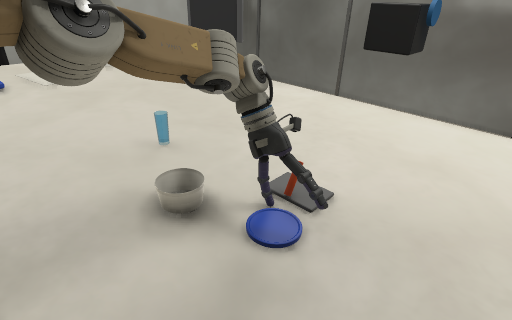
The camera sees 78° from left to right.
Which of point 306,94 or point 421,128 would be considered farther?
point 306,94

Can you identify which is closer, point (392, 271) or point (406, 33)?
point (392, 271)

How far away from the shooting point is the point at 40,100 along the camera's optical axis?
1206 millimetres

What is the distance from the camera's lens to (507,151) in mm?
916

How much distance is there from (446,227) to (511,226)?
0.431ft

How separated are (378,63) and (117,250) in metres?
3.670

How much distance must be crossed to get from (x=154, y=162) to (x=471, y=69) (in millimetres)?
3307

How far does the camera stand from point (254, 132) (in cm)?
53.8

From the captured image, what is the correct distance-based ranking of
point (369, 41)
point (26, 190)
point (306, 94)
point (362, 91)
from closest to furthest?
point (26, 190) → point (306, 94) → point (369, 41) → point (362, 91)

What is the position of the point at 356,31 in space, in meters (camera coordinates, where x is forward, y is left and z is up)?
(3.622, -1.159, 1.481)

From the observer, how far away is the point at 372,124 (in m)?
1.079

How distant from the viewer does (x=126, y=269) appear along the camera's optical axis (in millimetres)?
489

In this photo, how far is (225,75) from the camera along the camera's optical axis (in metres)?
0.449

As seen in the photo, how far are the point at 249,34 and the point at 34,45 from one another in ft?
14.713

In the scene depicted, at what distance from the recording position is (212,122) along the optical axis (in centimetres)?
105.3

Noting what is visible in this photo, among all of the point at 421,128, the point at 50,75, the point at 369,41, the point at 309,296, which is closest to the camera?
the point at 50,75

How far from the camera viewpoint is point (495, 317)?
17.05 inches

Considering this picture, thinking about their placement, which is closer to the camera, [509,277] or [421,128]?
[509,277]

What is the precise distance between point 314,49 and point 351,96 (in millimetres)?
784

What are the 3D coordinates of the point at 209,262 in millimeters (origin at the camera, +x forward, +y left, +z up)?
(507, 75, -165)

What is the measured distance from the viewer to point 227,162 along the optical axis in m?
0.807

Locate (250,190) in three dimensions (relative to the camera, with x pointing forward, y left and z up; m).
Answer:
(0.695, 0.012, -0.068)

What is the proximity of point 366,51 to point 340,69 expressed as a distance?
1.485 ft
